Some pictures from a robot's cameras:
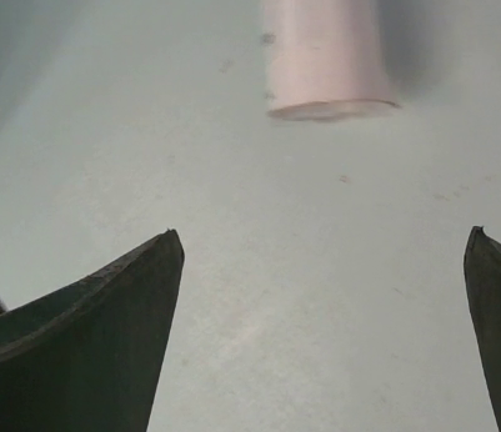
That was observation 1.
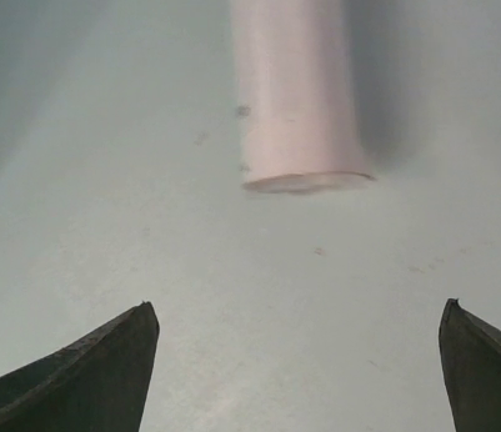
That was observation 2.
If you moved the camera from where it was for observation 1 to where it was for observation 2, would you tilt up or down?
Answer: up
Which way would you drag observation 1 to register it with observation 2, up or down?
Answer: down
